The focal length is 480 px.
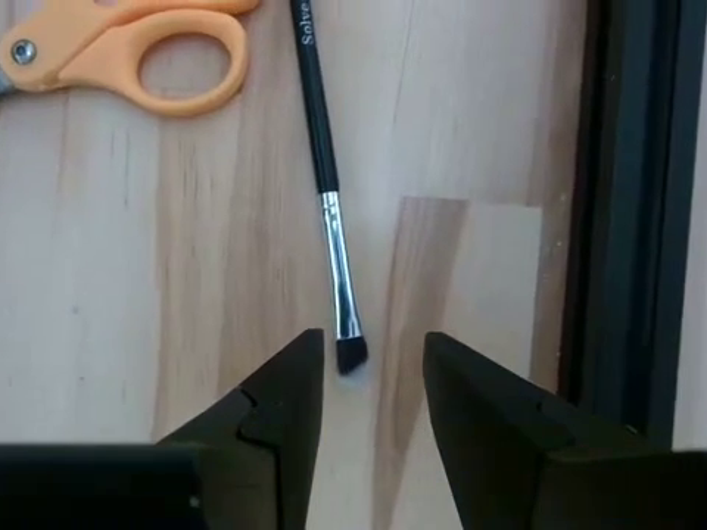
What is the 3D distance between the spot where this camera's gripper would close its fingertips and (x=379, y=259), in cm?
3.5

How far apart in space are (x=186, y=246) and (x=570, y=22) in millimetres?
129

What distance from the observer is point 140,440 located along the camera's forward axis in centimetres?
13.3

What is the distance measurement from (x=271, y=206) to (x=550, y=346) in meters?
0.089

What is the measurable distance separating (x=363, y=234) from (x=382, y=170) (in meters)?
0.019

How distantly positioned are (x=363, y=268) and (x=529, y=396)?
0.232 feet

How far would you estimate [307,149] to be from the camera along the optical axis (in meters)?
0.137

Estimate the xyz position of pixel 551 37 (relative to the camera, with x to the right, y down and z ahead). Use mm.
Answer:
(57, -66, 141)

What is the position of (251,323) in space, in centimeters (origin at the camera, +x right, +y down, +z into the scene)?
(-2.9, 1.7, 13.5)

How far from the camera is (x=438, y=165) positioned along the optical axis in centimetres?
13.9

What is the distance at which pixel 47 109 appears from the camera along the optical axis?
13.4cm

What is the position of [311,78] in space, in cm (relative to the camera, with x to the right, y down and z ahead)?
(-1.2, -5.3, 13.5)

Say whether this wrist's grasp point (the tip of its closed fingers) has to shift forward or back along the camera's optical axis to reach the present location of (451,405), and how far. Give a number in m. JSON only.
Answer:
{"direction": "back", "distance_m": 0.023}

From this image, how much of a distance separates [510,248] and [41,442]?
5.75 inches

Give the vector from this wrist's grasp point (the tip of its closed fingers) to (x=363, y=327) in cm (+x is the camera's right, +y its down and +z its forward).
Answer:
(-0.3, -0.1, 2.7)

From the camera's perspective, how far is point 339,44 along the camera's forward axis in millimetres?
138

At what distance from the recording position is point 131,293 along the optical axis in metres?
0.134

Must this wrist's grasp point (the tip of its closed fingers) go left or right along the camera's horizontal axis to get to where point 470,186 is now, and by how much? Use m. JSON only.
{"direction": "right", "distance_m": 0.028}

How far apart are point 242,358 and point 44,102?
0.309ft

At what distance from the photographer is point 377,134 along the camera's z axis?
0.138 m

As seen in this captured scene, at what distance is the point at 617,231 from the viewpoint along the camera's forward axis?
0.424ft

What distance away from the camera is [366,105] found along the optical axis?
5.44 inches
